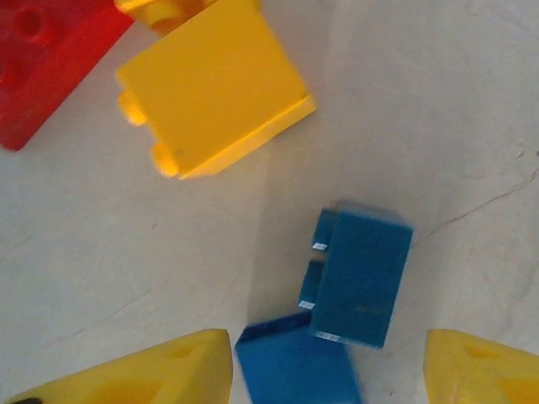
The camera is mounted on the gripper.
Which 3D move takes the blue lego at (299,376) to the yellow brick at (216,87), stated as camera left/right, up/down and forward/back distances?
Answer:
0.019 m left; 0.079 m up; 0.021 m back
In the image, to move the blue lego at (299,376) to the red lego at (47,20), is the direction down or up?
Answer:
up
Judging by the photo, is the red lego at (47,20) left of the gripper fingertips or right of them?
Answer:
left
